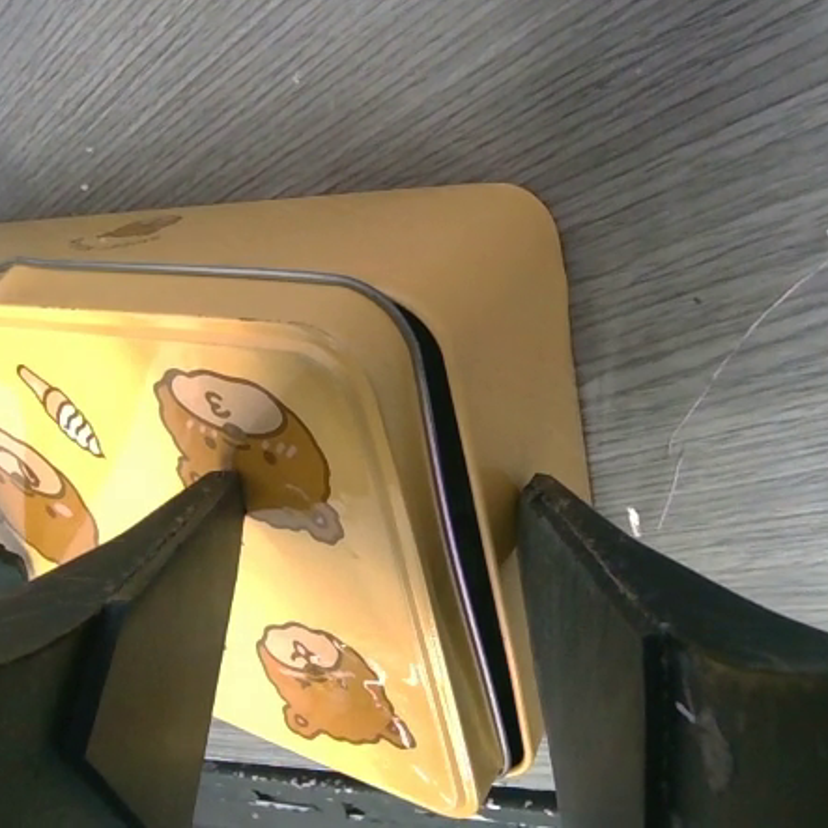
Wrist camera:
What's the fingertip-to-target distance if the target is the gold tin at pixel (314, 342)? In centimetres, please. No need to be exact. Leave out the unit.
4
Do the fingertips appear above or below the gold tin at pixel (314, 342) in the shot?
below
